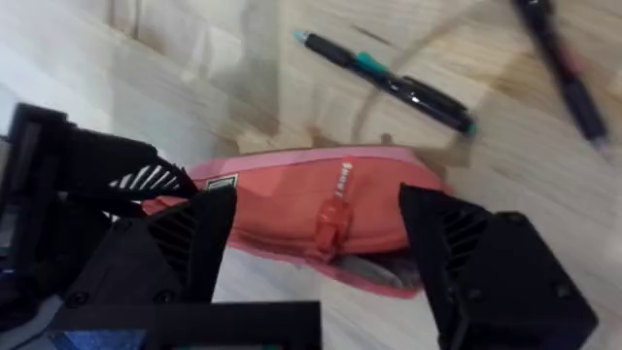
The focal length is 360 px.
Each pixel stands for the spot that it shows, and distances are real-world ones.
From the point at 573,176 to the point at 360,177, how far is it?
132 mm

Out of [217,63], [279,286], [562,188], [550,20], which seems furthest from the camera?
[279,286]

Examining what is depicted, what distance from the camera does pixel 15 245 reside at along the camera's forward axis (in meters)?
0.201

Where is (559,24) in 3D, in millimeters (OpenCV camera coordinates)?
(139, -83, 202)

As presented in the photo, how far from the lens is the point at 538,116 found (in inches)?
8.61

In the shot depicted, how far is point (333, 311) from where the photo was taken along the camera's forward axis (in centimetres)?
33.1

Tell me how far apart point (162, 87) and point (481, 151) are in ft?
0.929

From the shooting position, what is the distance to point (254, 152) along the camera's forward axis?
31.6cm

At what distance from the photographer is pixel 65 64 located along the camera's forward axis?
386 mm

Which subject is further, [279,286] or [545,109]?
[279,286]

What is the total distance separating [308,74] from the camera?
10.75 inches

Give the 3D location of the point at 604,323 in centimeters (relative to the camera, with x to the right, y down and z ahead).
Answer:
(19.3, 10.2, 23.7)

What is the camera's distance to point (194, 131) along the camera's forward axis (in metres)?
0.337

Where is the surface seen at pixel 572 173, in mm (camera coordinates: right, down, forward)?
(159, 2, 220)

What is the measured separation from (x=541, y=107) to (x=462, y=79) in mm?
50

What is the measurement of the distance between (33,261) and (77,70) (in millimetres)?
251

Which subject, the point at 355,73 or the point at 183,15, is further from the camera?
the point at 183,15

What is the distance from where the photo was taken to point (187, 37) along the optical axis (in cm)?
31.0

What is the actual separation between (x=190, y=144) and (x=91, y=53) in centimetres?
14.4

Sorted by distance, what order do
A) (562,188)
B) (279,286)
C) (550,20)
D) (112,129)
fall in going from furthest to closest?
1. (112,129)
2. (279,286)
3. (562,188)
4. (550,20)

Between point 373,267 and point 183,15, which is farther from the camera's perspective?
point 183,15

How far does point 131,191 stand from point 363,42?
193 millimetres

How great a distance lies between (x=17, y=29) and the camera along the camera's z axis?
40.3 cm
